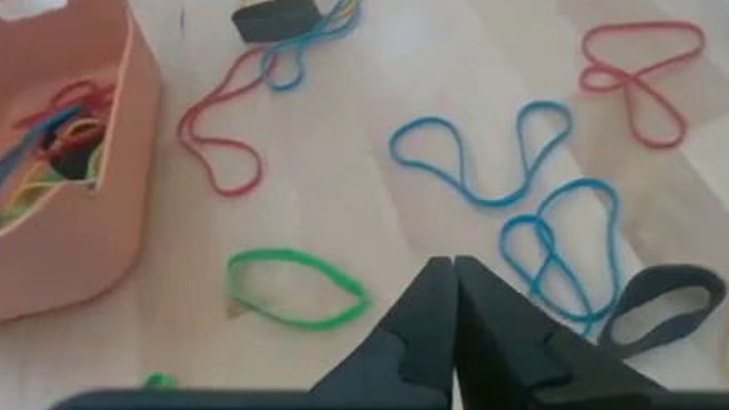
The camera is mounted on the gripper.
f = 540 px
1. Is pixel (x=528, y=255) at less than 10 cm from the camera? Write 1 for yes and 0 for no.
0
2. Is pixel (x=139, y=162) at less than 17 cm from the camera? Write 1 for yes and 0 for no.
0
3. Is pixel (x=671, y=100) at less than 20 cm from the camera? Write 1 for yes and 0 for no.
0
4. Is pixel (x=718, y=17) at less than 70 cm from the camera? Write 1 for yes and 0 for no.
1
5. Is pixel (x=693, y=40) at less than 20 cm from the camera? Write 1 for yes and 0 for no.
0
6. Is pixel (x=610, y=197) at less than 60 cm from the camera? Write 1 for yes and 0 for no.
1
